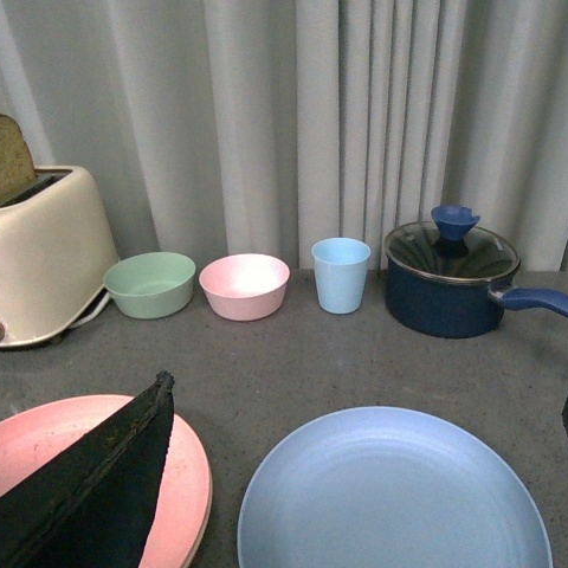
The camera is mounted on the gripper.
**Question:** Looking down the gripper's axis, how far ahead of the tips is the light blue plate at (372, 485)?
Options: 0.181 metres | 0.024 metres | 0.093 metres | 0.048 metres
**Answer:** 0.181 metres

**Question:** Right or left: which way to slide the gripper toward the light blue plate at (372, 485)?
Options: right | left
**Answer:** right

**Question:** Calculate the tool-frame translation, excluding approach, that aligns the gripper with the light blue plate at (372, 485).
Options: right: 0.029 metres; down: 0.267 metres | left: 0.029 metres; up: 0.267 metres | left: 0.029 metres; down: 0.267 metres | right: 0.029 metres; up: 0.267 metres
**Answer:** right: 0.029 metres; down: 0.267 metres

